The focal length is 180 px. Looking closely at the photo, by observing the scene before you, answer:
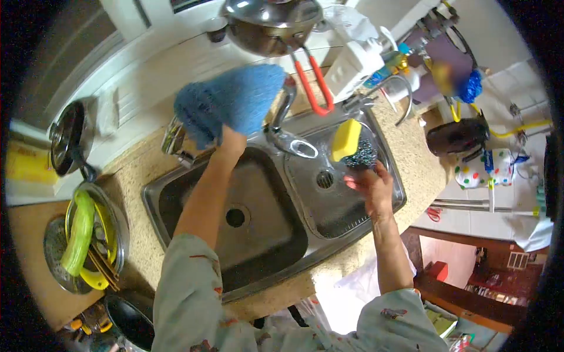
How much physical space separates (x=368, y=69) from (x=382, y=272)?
1.462 feet

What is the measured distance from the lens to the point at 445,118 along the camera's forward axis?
21.34 inches

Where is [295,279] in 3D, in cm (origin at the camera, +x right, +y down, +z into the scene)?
(3.9, 30.0, 46.7)

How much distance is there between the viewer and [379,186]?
33.1cm

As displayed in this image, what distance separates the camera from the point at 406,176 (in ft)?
1.71

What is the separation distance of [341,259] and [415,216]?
32.8 cm

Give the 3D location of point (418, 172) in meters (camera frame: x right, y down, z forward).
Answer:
(0.501, -0.017, 0.530)

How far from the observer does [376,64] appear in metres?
0.30

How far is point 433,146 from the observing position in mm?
550

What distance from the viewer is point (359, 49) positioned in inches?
11.11

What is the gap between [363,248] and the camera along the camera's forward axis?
1.569 feet

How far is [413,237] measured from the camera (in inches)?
52.42

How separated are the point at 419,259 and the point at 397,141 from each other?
1.62 meters

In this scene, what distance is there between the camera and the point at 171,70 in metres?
0.31

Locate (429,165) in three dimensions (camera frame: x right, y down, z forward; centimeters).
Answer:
(58.1, -4.6, 54.3)
